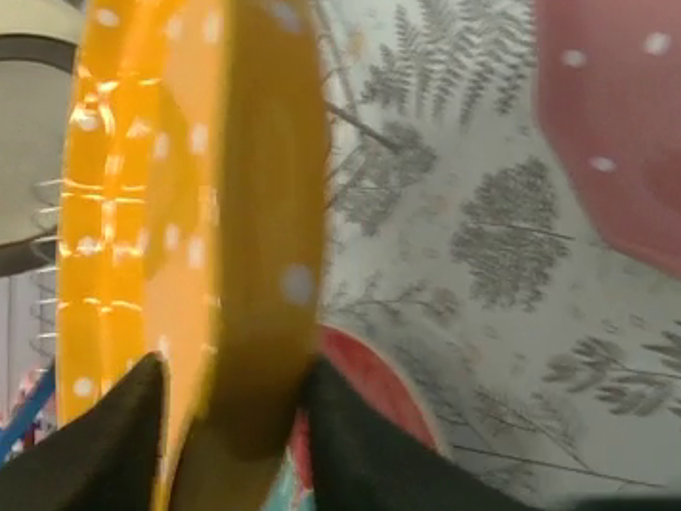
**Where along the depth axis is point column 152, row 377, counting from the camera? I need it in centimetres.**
roughly 12.3 centimeters

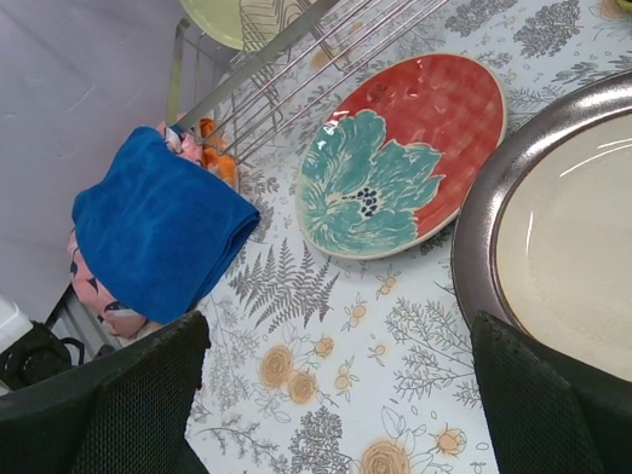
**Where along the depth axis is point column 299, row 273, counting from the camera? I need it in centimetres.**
roughly 47.2 centimeters

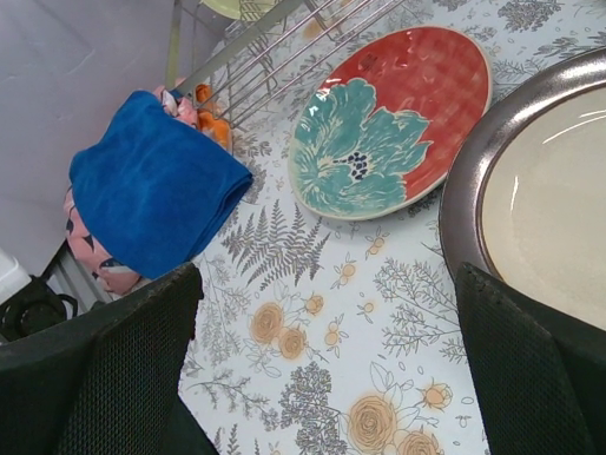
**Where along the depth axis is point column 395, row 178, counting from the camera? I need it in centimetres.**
roughly 40.6 centimeters

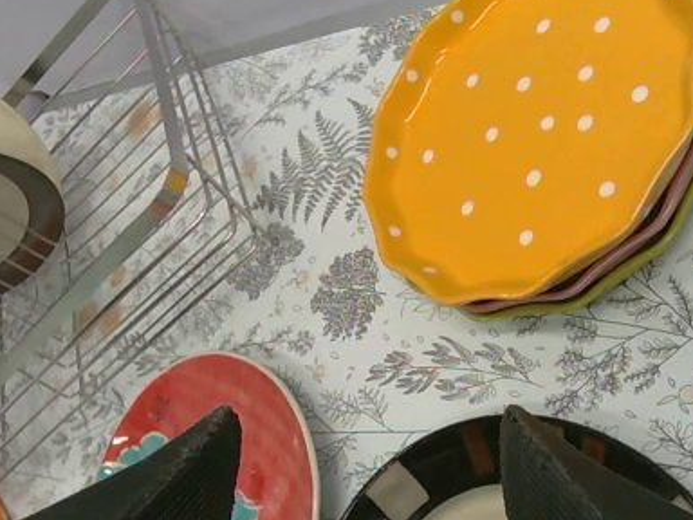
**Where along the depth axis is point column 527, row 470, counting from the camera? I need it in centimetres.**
roughly 11.6 centimeters

